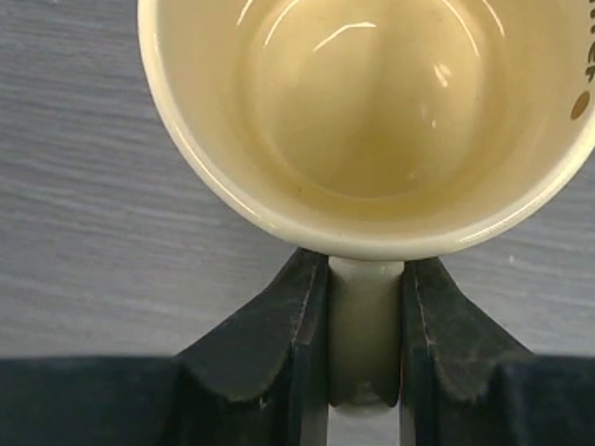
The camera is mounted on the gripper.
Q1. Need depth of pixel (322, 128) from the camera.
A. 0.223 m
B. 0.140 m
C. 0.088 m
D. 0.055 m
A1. B

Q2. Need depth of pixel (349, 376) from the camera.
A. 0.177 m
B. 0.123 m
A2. B

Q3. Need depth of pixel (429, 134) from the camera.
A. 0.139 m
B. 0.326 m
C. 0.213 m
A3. A

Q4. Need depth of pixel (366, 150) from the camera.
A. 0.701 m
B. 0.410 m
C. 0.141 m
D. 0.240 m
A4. C

